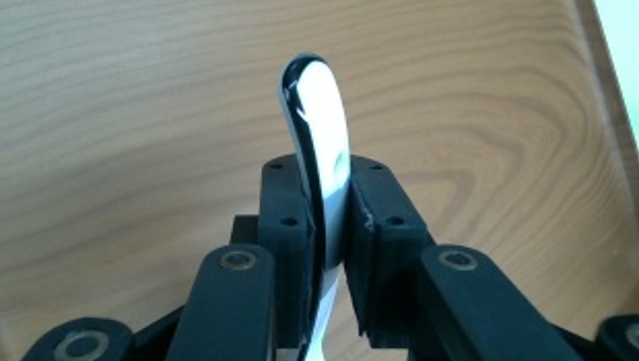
the handle seen at (324, 133) camera depth (mm): 91
range delta the spot at pixel (503, 79) minus the spot at pixel (132, 168) (mm): 128
the tray seen at (112, 71) distance from lens (mm): 124
depth to the spot at pixel (545, 230) (mm): 254
nearest pick (the spot at pixel (536, 267), the spot at pixel (178, 244)): spot at pixel (178, 244)
distance camera to the spot at pixel (359, 97) (mm): 182
